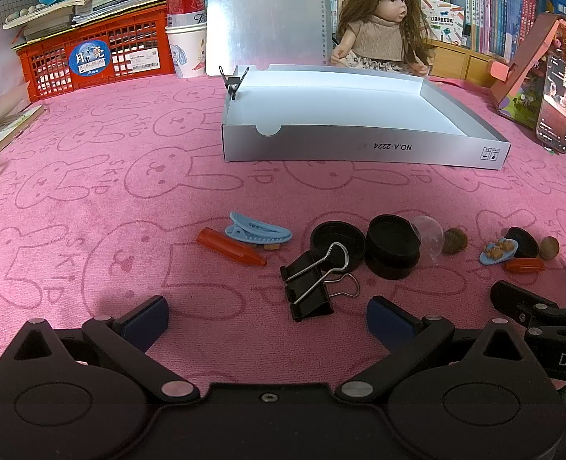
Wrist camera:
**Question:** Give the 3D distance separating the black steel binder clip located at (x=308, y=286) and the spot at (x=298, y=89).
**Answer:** Roughly 12.9 inches.

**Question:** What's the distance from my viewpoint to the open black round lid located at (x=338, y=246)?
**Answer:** About 6.9 inches.

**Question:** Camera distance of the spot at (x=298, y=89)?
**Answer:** Close to 15.6 inches.

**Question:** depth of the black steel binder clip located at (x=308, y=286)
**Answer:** Roughly 6.3 inches.

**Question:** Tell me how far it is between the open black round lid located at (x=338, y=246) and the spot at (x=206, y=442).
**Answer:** About 5.5 inches.

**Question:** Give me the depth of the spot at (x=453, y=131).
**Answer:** Close to 13.1 inches.

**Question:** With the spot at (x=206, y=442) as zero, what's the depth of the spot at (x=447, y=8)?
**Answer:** Around 16.0 inches, I think.

